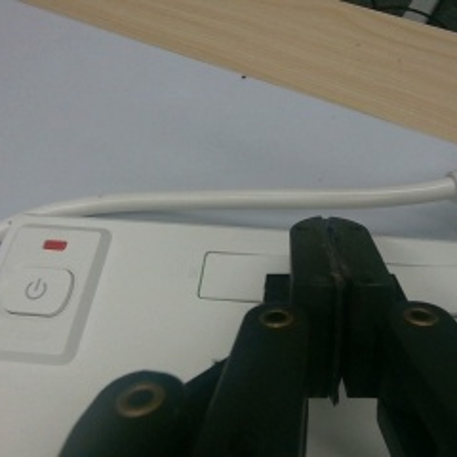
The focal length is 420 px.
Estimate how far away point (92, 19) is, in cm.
23.9
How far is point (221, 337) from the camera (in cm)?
10.6
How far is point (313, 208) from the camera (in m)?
0.134
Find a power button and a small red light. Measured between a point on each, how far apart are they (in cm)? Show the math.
Power button: at (39, 290), depth ~ 11.1 cm
Small red light: at (56, 244), depth ~ 11.8 cm
Offset in the image plane ~ 1.2 cm
Depth offset = 11.8 - 11.1 = 0.7 cm
Total distance = sqrt(offset in the image plane**2 + depth offset**2) = sqrt(1.2**2 + 0.7**2) = 1.4 cm
